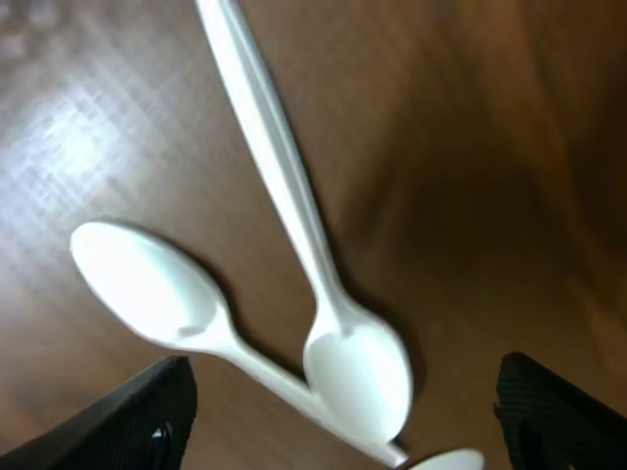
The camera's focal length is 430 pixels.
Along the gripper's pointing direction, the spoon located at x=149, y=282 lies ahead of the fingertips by 6 cm.
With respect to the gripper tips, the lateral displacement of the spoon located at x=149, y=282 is 7 cm to the left.
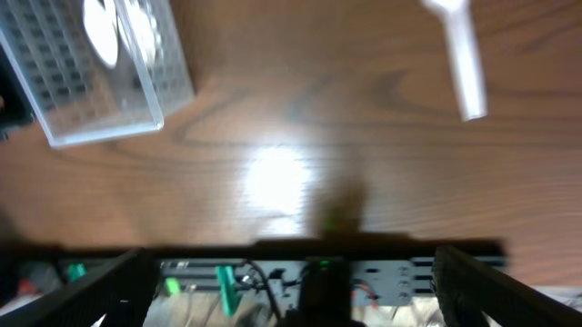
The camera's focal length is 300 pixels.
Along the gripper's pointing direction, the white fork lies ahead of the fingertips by 21 cm.
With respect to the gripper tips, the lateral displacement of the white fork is 17 cm to the right.
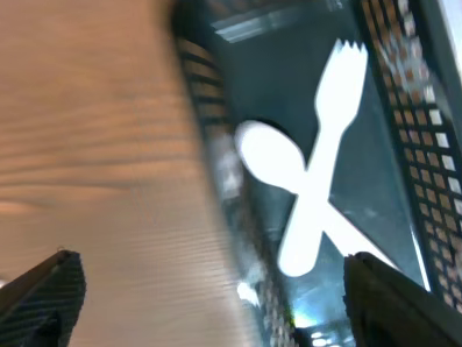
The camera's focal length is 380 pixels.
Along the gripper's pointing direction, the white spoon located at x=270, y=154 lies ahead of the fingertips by 16 cm.
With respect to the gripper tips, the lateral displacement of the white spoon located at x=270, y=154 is 4 cm to the right.
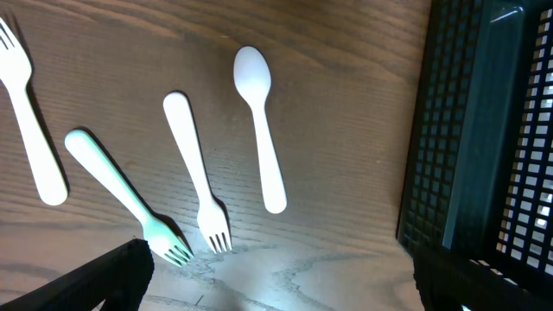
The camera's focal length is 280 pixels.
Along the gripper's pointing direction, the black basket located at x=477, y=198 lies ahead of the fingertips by 18 cm.
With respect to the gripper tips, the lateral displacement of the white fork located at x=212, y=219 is 6 cm to the left.
